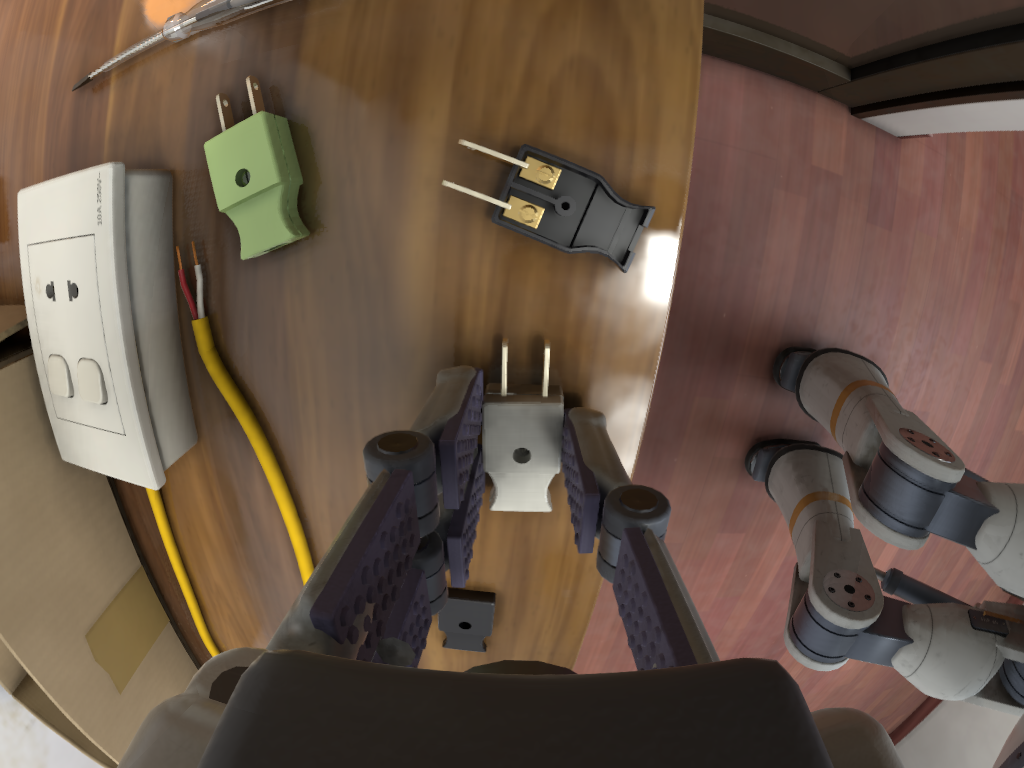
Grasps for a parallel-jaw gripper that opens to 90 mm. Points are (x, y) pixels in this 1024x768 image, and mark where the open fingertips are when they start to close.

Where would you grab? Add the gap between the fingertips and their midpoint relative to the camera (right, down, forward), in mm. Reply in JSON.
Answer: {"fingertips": [[516, 272], [578, 128]], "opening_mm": 48, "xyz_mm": [10, -54, 128]}

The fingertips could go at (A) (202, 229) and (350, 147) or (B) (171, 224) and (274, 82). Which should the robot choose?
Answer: A

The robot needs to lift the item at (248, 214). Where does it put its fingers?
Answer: [[214, 214], [328, 159]]

